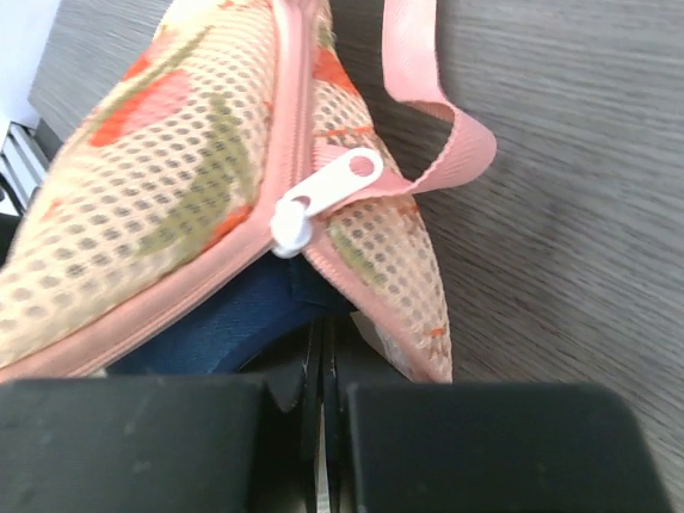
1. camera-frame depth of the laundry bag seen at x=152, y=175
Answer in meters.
Approximately 0.085 m
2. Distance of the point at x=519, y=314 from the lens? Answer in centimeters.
Approximately 15.4 cm
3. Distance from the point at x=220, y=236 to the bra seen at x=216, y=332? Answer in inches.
Approximately 0.7 in
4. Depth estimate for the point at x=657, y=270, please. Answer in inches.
Approximately 5.2 in
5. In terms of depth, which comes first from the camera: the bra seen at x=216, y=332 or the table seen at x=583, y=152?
The bra
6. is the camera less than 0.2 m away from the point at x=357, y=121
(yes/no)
Yes
